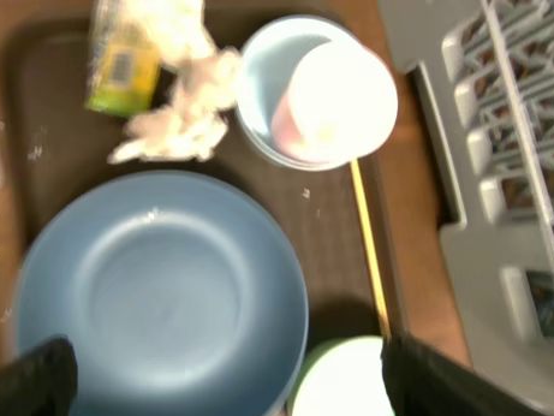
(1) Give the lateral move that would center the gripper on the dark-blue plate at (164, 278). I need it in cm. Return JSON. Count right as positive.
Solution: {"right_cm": -5.0}
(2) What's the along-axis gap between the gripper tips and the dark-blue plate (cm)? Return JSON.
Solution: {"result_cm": 19.1}
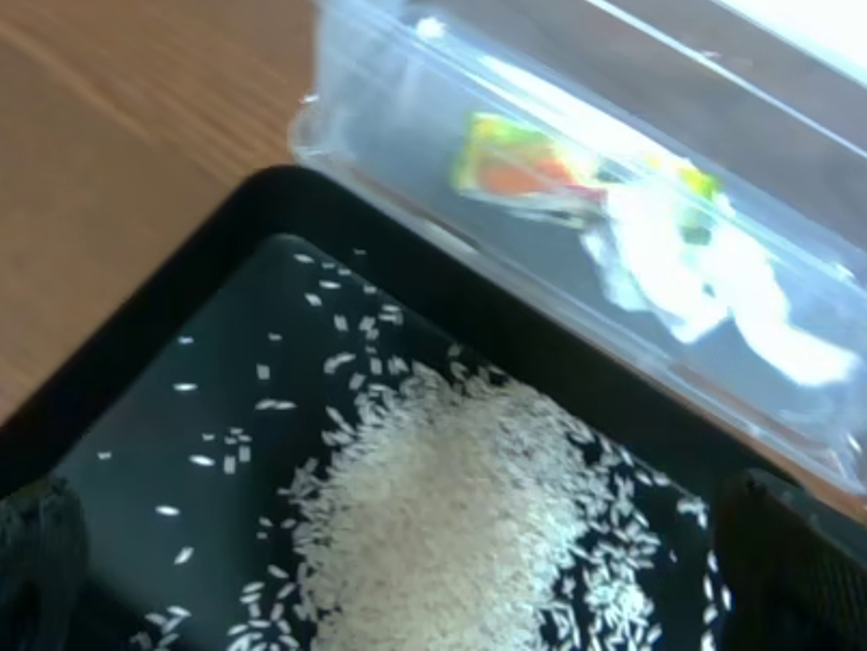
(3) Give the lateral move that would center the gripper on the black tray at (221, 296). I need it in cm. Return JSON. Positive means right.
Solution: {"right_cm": -7.5}
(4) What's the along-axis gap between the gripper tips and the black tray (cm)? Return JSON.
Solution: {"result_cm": 19.5}
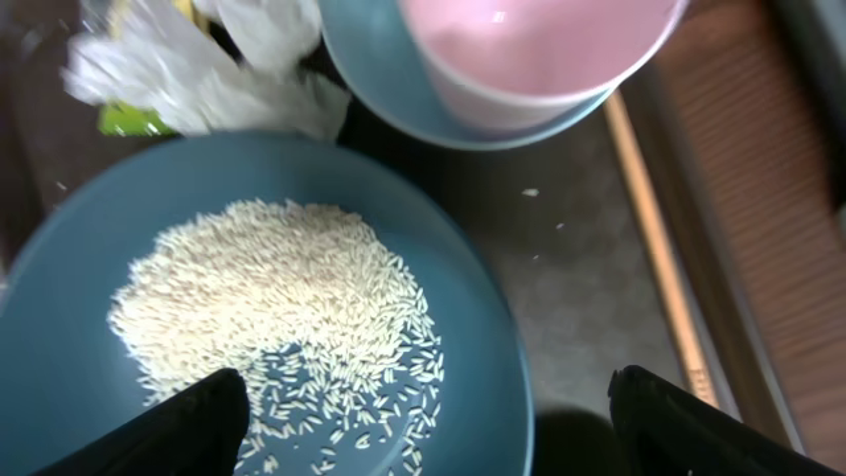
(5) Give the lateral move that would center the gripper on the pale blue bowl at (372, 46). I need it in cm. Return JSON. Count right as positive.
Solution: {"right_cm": -1.9}
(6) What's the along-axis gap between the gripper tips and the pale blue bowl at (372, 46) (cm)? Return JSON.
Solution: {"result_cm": 10.3}
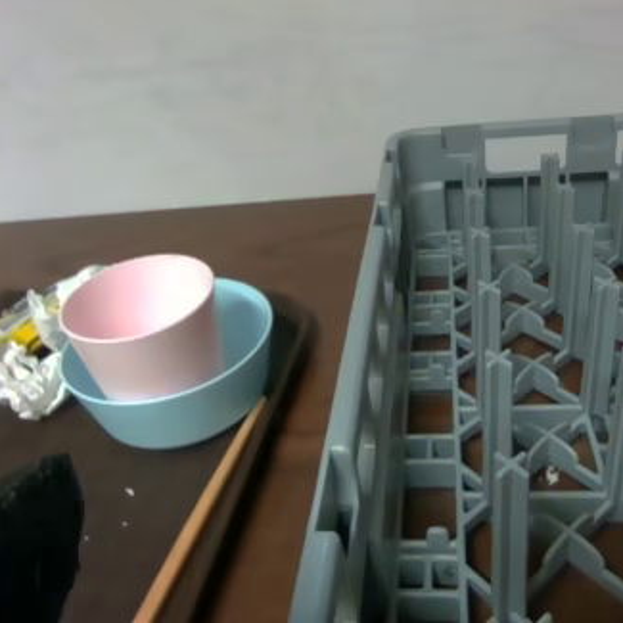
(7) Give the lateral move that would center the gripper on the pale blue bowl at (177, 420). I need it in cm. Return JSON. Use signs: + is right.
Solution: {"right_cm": -10.0}
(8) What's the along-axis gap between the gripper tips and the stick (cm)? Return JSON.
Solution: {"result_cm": 11.9}
